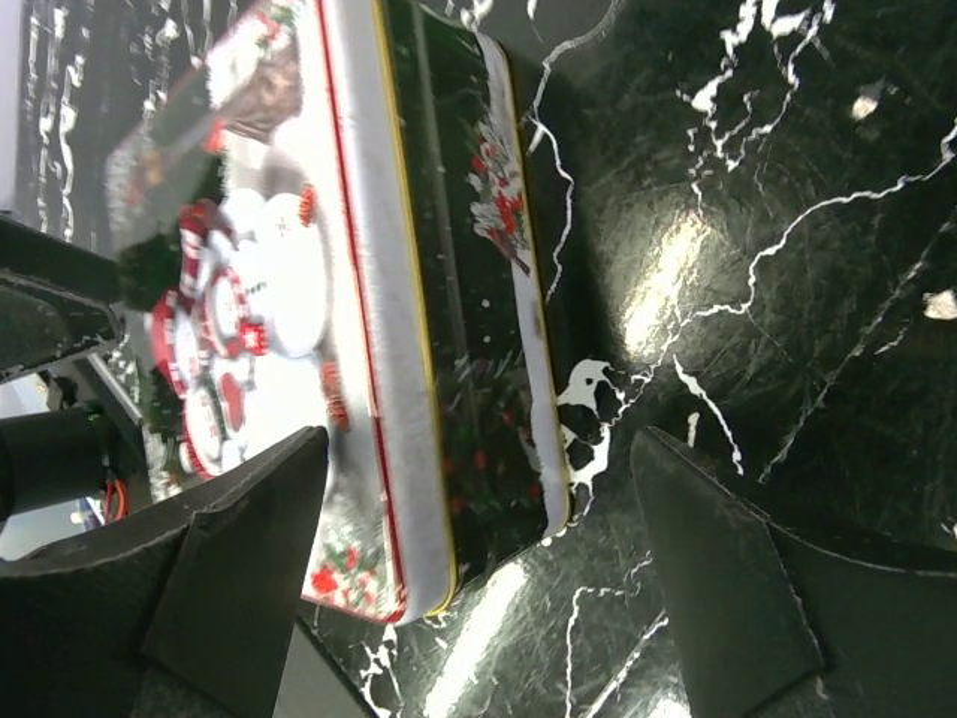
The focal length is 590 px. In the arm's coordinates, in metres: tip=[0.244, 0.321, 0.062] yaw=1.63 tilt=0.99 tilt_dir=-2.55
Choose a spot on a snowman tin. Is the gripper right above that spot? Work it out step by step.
Snowman tin: pixel (323, 246)
Where the gripper would land: (502, 435)
Gap right in the picture ≈ -0.029 m
Gap up in the picture ≈ 0.050 m
Picture right, in the arm's axes = (cos(yaw), sin(yaw)) = (cos(1.63), sin(1.63)) = (-0.059, 0.998)
Picture up, in the arm's axes = (-sin(yaw), cos(yaw)) = (-0.998, -0.059)
Move = gap right * picture right + gap up * picture up = -0.029 * (-0.059, 0.998) + 0.050 * (-0.998, -0.059) = (-0.048, -0.032) m
Goal = tip + move = (0.244, 0.321) + (-0.048, -0.032) = (0.196, 0.289) m
Distance to move = sqrt((-0.048)^2 + (-0.032)^2) = 0.058 m
Lined up (within 0.02 m)? 0.058 >= 0.02, so no
